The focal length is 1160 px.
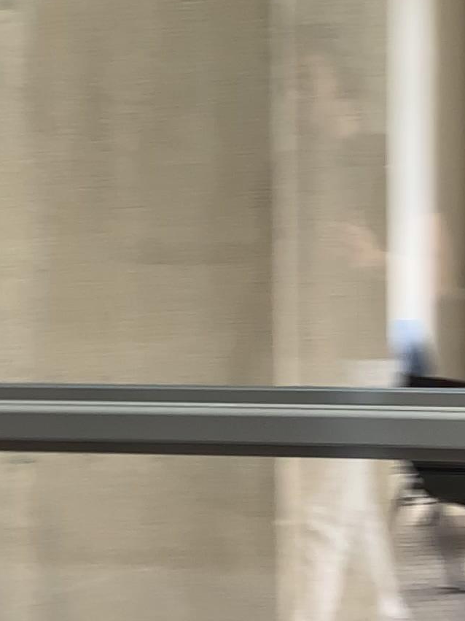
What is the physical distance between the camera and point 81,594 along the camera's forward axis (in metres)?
1.85

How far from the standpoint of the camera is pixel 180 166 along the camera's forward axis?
1748 mm

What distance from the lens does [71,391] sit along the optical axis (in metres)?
1.40

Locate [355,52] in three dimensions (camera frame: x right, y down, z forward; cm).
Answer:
(20, -42, 188)

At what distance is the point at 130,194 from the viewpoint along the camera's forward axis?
176 cm

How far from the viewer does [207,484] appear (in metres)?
1.80

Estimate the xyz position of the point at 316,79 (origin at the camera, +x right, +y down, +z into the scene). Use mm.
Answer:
(136, -373, 1866)

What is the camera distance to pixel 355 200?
1882 millimetres

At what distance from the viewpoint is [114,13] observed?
1.72 metres

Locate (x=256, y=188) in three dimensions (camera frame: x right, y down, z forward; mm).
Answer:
(36, -183, 1743)

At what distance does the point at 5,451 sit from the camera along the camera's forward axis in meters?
1.72

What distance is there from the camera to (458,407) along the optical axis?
1.35m
